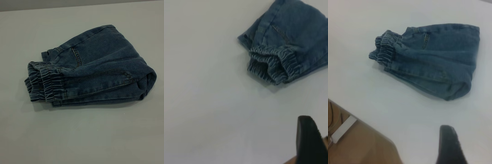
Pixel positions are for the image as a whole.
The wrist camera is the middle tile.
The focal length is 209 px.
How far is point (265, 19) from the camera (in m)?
0.567
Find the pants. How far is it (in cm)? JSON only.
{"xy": [302, 30], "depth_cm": 55.2}
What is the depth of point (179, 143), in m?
0.418
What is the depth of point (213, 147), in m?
0.421
